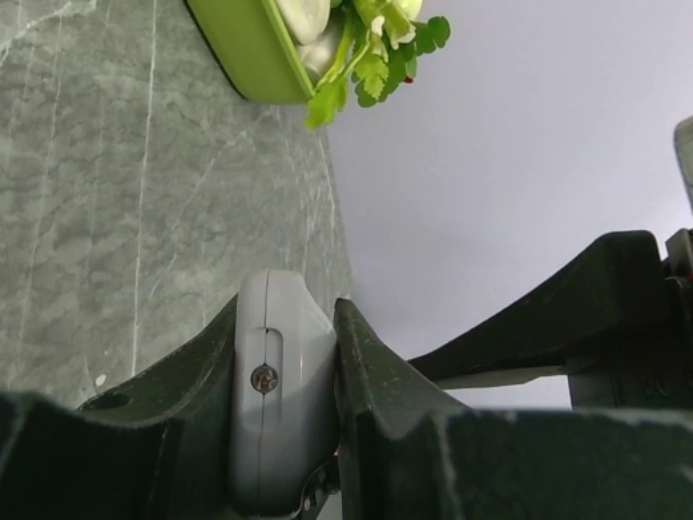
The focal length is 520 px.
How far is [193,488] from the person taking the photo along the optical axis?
0.072 m

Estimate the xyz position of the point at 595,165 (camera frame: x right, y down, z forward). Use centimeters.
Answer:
(32.8, -12.5, 69.8)

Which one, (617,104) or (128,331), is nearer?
(128,331)

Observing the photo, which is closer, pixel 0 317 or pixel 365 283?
pixel 0 317

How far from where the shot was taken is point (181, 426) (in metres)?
0.064

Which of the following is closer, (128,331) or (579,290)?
(579,290)

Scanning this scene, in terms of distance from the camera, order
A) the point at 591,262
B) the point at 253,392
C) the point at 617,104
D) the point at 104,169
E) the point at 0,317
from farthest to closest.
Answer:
1. the point at 617,104
2. the point at 104,169
3. the point at 0,317
4. the point at 591,262
5. the point at 253,392

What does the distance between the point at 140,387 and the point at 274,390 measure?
0.086 feet

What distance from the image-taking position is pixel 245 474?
95mm

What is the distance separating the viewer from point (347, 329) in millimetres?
116

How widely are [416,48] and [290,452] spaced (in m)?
0.458

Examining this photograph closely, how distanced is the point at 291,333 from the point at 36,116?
0.236 meters

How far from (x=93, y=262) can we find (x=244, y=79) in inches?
9.48

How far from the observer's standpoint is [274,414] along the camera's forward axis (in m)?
0.098

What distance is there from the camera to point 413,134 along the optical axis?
0.755 m

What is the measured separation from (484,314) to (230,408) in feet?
2.331

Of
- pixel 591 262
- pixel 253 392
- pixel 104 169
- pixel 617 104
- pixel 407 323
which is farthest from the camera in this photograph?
pixel 407 323

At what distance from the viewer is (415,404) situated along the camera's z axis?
77 mm

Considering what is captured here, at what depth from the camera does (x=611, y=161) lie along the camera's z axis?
0.692 m

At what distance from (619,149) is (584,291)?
2.152 feet

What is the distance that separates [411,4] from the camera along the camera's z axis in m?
0.532

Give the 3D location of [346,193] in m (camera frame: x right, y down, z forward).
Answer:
(-0.001, -0.101, 0.792)

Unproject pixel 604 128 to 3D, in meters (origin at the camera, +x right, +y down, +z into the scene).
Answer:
(0.336, -0.172, 0.688)
